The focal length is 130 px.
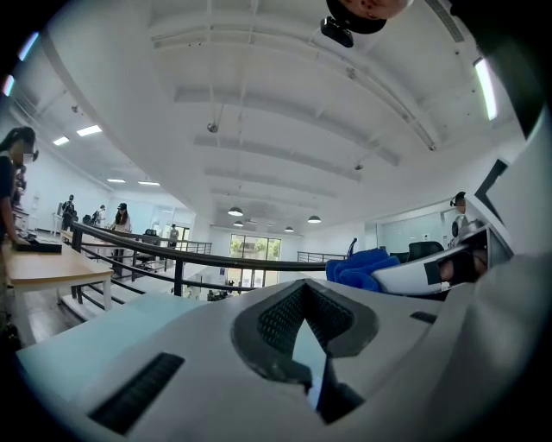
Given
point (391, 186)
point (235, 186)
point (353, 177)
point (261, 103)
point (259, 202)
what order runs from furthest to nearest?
point (259, 202) → point (235, 186) → point (353, 177) → point (391, 186) → point (261, 103)

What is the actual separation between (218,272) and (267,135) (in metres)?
7.57

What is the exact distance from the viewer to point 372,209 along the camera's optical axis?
3.80 meters

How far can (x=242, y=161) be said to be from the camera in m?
3.97

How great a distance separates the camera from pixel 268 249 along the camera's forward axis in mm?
6963

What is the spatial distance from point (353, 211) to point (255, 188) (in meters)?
4.08

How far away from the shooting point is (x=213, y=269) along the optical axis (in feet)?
22.84

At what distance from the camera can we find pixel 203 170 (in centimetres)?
442.6

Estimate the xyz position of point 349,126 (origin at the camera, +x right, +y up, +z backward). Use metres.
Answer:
(1.735, 2.025, -2.334)

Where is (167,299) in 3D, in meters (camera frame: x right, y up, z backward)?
(-0.592, -0.475, -0.525)

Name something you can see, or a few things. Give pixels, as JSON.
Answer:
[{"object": "cloth", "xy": [357, 266]}]

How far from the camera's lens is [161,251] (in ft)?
2.60

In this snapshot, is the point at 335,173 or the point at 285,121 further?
the point at 335,173

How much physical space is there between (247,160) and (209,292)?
7.20 m

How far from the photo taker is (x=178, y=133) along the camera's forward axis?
8.455 feet

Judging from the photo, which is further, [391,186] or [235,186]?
[235,186]

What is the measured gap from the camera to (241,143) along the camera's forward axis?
3.22m

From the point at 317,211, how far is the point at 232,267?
6372 mm
